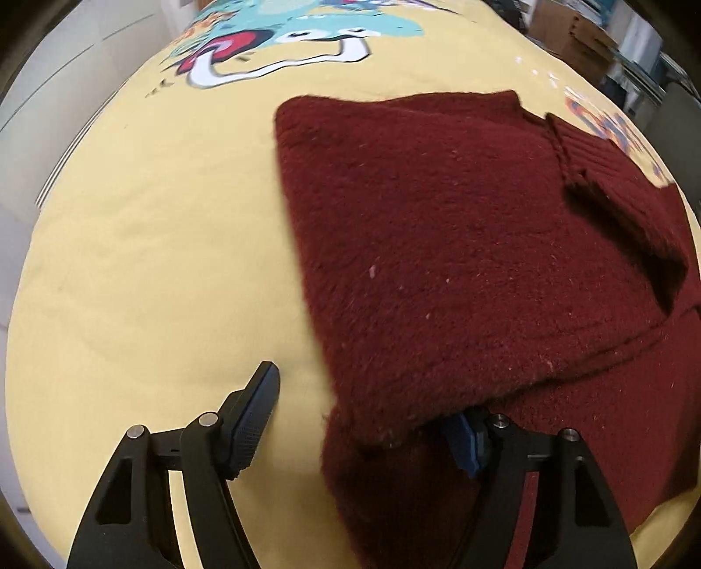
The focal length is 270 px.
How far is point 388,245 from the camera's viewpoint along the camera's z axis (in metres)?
0.107

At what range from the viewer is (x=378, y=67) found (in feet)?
0.668

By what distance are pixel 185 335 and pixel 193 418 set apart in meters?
0.042

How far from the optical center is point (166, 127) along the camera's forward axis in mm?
185

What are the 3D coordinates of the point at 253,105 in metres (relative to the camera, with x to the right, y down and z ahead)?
(-0.087, -0.166, 0.181)

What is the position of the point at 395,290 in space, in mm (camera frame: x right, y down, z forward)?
(16, -2, 100)

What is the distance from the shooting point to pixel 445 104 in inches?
5.40

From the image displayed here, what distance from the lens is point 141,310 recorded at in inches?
4.83

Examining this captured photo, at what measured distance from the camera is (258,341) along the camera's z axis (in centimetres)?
11.7

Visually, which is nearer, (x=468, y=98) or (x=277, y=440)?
(x=277, y=440)

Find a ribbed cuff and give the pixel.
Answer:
(600, 148)

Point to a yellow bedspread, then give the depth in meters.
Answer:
[145,244], 0.137 meters

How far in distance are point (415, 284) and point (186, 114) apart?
0.277 metres

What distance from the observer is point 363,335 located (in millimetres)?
95

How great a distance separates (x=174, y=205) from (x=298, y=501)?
0.610ft

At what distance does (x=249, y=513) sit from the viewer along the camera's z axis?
8.5 centimetres

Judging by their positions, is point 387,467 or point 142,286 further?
point 142,286

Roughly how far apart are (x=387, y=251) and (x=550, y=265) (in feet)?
0.277

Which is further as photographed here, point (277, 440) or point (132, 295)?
point (132, 295)

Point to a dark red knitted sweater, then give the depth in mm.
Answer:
(460, 244), 106 mm
